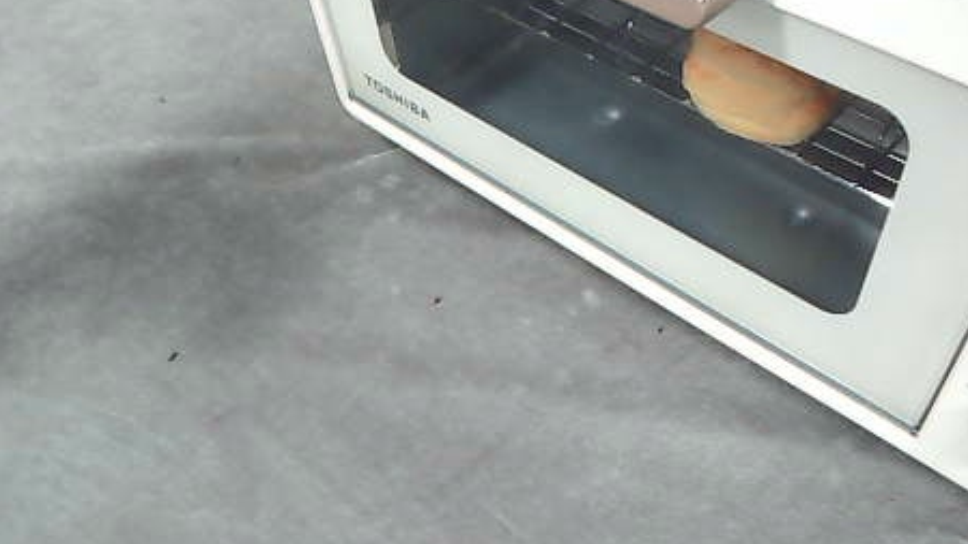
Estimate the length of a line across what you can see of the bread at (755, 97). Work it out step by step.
Actual span ≈ 4.9 cm
Edge pixels: (681, 62), (819, 128)
Apparent span = √((819 − 681)² + (128 − 62)²) = 153 px
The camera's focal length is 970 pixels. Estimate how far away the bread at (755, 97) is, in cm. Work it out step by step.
Depth = focal length × actual span ÷ apparent span = 970 × 4.9 ÷ 153 = 31.1 cm
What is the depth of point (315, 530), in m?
0.38
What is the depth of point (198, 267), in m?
0.47
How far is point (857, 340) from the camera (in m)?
0.32
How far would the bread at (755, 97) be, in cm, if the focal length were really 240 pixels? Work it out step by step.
Depth = focal length × actual span ÷ apparent span = 240 × 4.9 ÷ 153 = 7.7 cm
